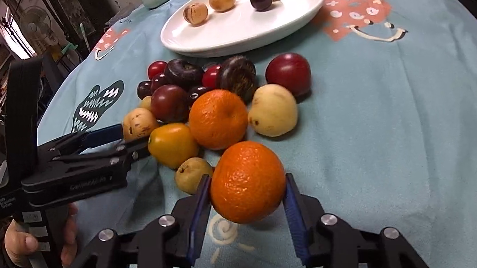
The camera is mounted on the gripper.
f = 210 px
Q: Reading the photo row by row from the top, which of the yellow pear or the orange tangerine located at (x=247, y=182) would you reach first?
A: the yellow pear
Q: With two side-by-side cameras at this spot, which would have the bigger pixel offset between views: the orange tangerine located at (x=247, y=182) or the yellow pear?
A: the orange tangerine
Q: Assuming they are the same real size, which would fill less of this camera's frame, the yellow pear or the orange tangerine located at (x=247, y=182)?
A: the yellow pear
